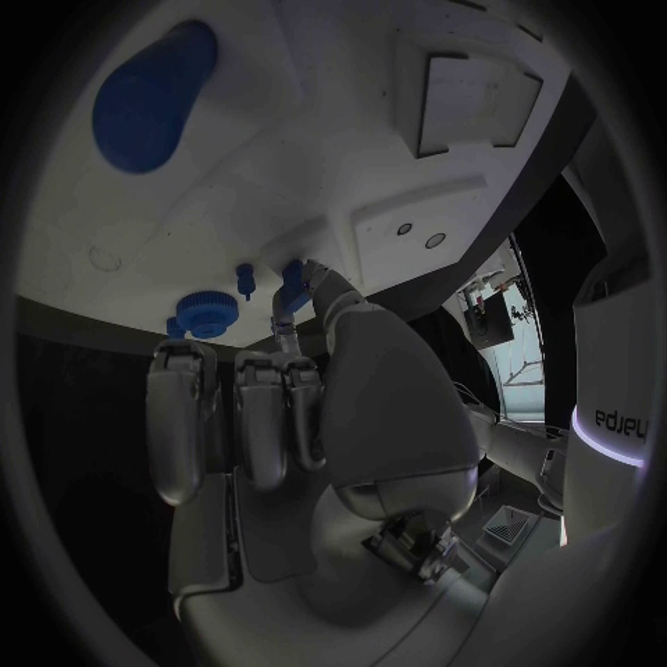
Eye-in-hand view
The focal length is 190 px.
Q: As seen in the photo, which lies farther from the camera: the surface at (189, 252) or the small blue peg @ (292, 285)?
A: The small blue peg @ (292, 285)
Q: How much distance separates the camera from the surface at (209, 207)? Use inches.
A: About 3.1 inches
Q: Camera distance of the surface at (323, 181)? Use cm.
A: About 9.0 centimeters
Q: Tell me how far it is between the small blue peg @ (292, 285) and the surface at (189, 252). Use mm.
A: About 76 millimeters
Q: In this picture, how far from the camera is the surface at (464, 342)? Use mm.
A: About 1289 millimeters
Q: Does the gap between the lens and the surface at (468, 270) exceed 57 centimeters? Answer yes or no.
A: No
